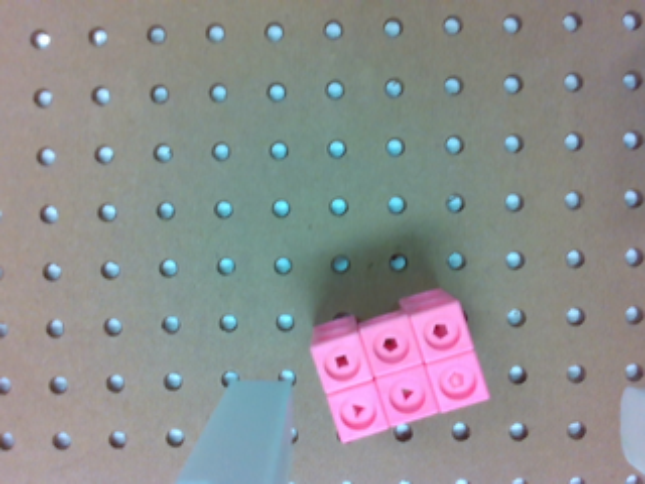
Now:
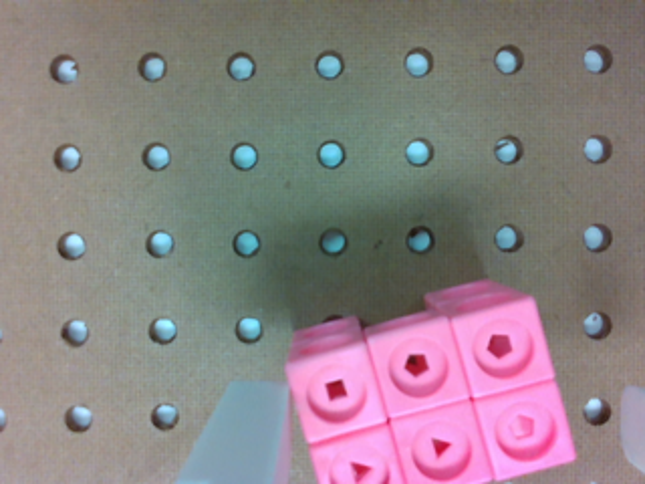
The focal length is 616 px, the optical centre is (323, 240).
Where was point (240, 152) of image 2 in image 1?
[278, 205]
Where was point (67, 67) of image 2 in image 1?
[164, 150]
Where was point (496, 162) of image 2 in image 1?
[447, 211]
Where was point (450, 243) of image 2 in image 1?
[417, 264]
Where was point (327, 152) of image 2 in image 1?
[336, 204]
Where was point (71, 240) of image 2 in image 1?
[168, 264]
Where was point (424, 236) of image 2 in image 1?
[401, 260]
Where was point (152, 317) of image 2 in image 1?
[221, 314]
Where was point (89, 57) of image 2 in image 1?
[179, 145]
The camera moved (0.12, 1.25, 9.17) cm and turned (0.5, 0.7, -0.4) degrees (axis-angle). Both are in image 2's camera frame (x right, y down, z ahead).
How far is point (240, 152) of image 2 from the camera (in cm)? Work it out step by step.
Same point in image 1: (278, 205)
Lens distortion: small
Without the rotation = (278, 205) rotated by (-0.5, -0.7, 0.4) degrees = (271, 210)
Parallax in y = 210 - 152 = 58 px
Pixels from centre = 210 - 240 = -30 px
Depth = (focal length * move down - pixels from centre * move ahead) / parallax = (616 * 1.25 - (-30) * 9.17) / 58 = (770 - (-275.1)) / 58 = 1045.1 / 58 = 18.0 cm
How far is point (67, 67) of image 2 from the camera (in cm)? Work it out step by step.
Same point in image 1: (164, 150)
Lens distortion: small
Without the rotation = (164, 150) rotated by (-0.5, -0.7, 0.4) degrees = (157, 154)
Parallax in x = 157 - 67 = 90 px
Pixels from centre = 157 - 323 = -166 px
Depth = (focal length * move right - pixels from centre * move ahead) / parallax = (616 * 0.12 - (-166) * 9.17) / 90 = (73.92 - (-1522.22)) / 90 = 1596.14 / 90 = 17.7 cm
